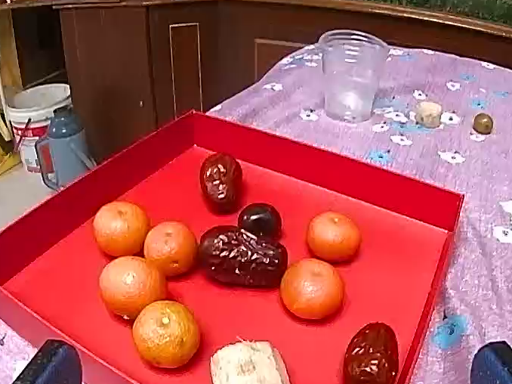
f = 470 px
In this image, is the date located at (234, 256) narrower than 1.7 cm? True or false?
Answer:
false
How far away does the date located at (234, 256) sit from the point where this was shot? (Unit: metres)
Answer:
Roughly 0.260 m.
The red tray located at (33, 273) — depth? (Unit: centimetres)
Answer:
Close to 26.3 cm.
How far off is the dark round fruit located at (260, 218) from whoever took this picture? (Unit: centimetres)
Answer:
Its depth is about 30.0 cm.
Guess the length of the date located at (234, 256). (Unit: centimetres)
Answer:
Estimated 5.1 cm.
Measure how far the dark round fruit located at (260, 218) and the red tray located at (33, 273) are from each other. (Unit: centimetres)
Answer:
15.1 cm
